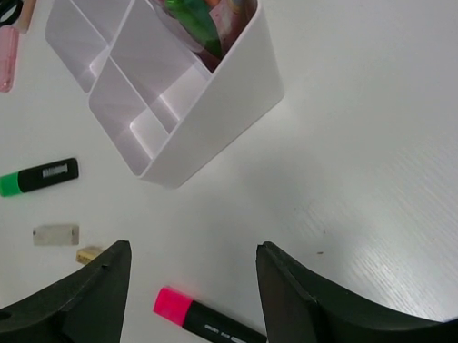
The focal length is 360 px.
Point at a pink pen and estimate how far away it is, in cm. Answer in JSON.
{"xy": [7, 34], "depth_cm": 44.9}
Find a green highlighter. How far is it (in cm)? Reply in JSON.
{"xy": [189, 9], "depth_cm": 18.9}
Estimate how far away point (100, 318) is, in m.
0.101
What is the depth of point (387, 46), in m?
0.301
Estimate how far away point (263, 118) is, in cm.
33.1
